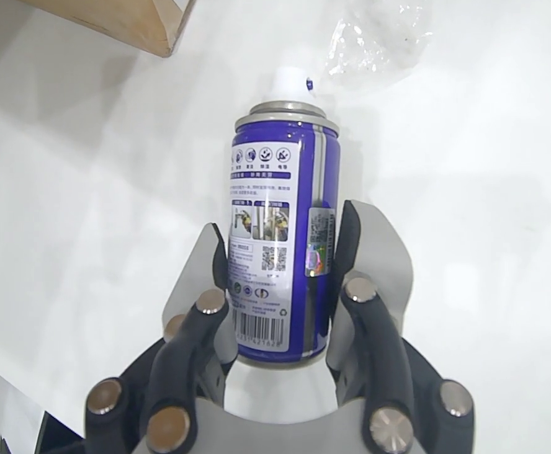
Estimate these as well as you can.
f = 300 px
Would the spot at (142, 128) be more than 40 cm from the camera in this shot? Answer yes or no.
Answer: no
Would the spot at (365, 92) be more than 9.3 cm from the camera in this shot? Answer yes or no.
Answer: yes
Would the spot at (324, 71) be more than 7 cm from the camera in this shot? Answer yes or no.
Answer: yes
